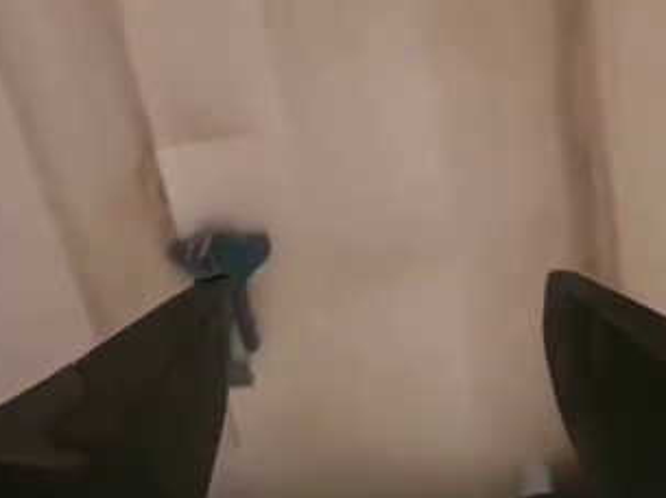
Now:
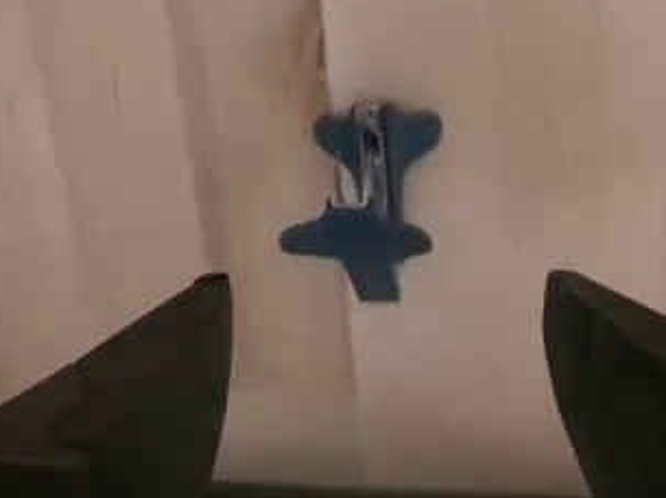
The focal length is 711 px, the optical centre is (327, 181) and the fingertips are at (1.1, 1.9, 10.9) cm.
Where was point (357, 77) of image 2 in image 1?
[196, 209]
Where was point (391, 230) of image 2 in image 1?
[240, 331]
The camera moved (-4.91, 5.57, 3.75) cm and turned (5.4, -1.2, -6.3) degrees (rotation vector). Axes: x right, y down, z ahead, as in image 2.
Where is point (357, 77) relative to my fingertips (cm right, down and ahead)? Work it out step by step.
In image 1: (196, 209)
Lens distortion: small
With the camera's turn undone = (196, 209) rotated by (-5.4, 1.2, 6.3) degrees = (204, 262)
Shift in y = 262 - 77 = 185 px
Pixels from centre = 262 - 181 = 81 px
Depth = (focal length * move down - pixels from centre * move ahead) / shift = (711 * 5.57 - 81 * 3.75) / 185 = (3960.27 - 303.75) / 185 = 3656.52 / 185 = 19.8 cm
Right of the camera = (x - centre x) * depth / focal length = (357 - 327) * 19.8 / 711 = 0.8 cm
Down from the camera = (y - centre y) * depth / focal length = (77 - 181) * 19.8 / 711 = -2.9 cm
From the fingertips = (right, down, depth) - fingertips = (0.8, -2.9, 19.8) - (1.1, 1.9, 10.9) = (-0.3, -4.8, 8.9) cm
Would closing now pinch that exact spot? no
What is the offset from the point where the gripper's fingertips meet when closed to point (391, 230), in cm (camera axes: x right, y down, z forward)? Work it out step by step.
In image 1: (240, 331)
Lens distortion: small
With the camera's turn undone = (240, 331) rotated by (-5.4, 1.2, 6.3) degrees = (233, 392)
Shift in y = 392 - 230 = 162 px
Pixels from centre = 392 - 181 = 211 px
Depth = (focal length * move down - pixels from centre * move ahead) / shift = (711 * 5.57 - 211 * 3.75) / 162 = (3960.27 - 791.25) / 162 = 3169.02 / 162 = 19.6 cm
Right of the camera = (x - centre x) * depth / focal length = (391 - 327) * 19.6 / 711 = 1.8 cm
Down from the camera = (y - centre y) * depth / focal length = (230 - 181) * 19.6 / 711 = 1.4 cm
From the fingertips = (right, down, depth) - fingertips = (1.8, 1.4, 19.6) - (1.1, 1.9, 10.9) = (0.7, -0.5, 8.7) cm
Would closing now pinch that exact spot? no
